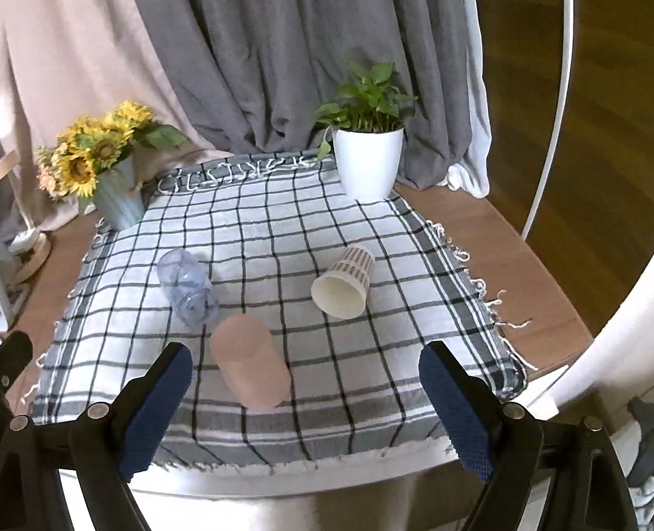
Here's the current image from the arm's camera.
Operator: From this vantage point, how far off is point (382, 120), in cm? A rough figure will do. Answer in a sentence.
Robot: The depth of point (382, 120) is 54 centimetres.
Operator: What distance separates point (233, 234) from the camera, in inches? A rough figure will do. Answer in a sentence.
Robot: Along the camera's viewing axis, point (233, 234) is 23 inches out.
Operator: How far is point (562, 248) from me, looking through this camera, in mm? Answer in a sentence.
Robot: In this image, the depth of point (562, 248) is roughly 432 millimetres.
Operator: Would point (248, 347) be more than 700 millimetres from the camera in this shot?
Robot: no
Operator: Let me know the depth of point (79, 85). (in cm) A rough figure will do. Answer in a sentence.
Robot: The estimated depth of point (79, 85) from the camera is 47 centimetres.
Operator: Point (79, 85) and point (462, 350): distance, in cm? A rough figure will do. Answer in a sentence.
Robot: Point (79, 85) and point (462, 350) sit about 91 centimetres from each other.
